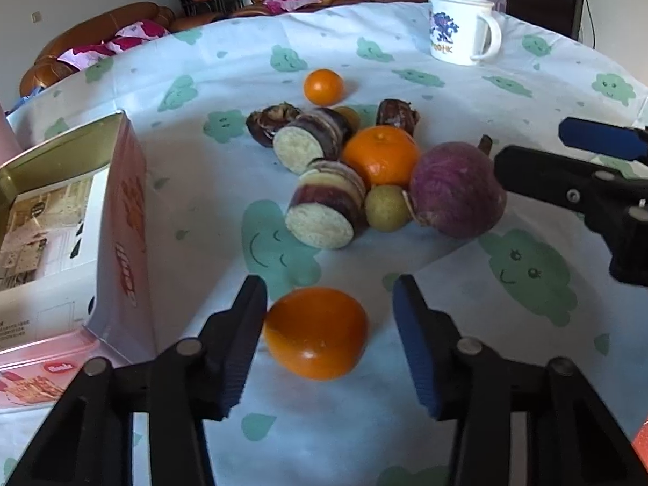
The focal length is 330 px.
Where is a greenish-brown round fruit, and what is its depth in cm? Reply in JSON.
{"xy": [387, 213], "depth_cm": 16.0}
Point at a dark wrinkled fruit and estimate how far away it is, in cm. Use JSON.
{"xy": [268, 120], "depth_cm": 23.4}
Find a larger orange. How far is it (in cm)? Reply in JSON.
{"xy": [316, 329], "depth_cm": 9.6}
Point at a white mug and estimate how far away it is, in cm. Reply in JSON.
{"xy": [462, 21], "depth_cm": 35.7}
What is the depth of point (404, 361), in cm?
12.0
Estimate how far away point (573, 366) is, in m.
0.06
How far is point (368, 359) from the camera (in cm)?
12.2
